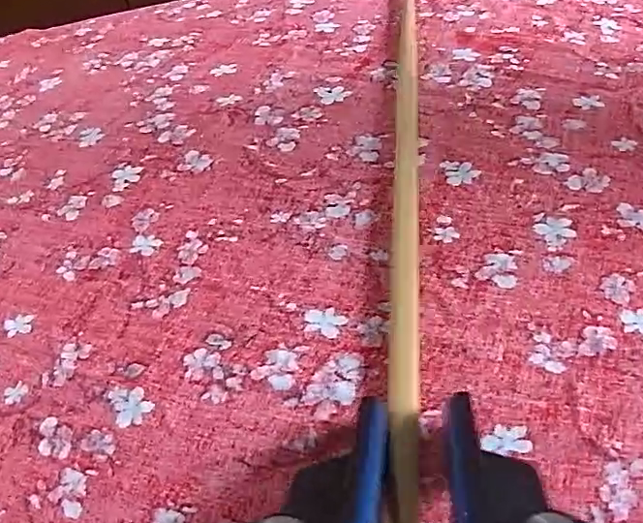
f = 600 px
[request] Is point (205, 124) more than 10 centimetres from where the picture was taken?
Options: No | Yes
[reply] Yes
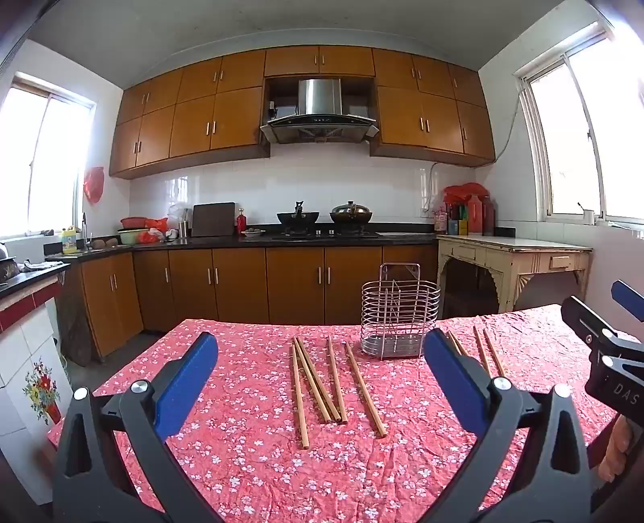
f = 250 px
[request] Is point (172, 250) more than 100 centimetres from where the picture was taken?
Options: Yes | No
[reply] Yes
